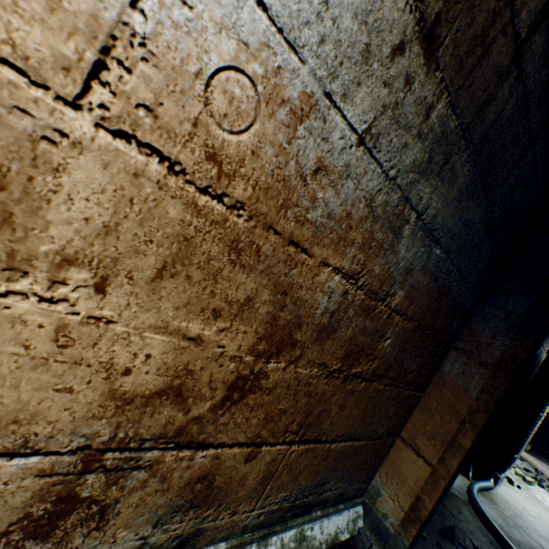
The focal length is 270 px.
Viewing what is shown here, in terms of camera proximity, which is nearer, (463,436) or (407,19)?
(407,19)

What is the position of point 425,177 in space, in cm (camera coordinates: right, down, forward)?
(53, -34, 96)

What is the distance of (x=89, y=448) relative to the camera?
62 centimetres

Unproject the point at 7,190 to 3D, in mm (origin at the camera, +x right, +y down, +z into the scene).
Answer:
(-396, -125, 407)

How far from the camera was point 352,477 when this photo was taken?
60.5 inches

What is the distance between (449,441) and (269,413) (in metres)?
1.23

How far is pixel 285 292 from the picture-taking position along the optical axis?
0.78 m

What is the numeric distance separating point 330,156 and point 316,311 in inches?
18.1

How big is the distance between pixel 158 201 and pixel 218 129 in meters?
0.18

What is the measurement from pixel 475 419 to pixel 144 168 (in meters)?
1.91

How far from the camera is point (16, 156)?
0.40 metres

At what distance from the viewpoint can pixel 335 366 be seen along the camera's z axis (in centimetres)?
106

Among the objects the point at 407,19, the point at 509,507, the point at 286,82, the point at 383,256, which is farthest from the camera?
the point at 509,507

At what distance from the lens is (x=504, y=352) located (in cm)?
149

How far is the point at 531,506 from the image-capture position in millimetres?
3713

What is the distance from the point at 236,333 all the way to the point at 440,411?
1539 mm

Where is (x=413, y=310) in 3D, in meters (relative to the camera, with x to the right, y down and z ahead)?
(0.63, 0.16, 1.25)

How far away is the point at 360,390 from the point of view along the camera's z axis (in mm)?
1236

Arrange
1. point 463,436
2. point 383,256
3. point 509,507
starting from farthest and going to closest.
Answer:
point 509,507, point 463,436, point 383,256

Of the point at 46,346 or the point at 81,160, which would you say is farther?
the point at 46,346

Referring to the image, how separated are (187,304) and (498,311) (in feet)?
5.88

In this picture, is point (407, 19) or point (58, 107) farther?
point (407, 19)

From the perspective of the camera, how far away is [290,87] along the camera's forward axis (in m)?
0.59
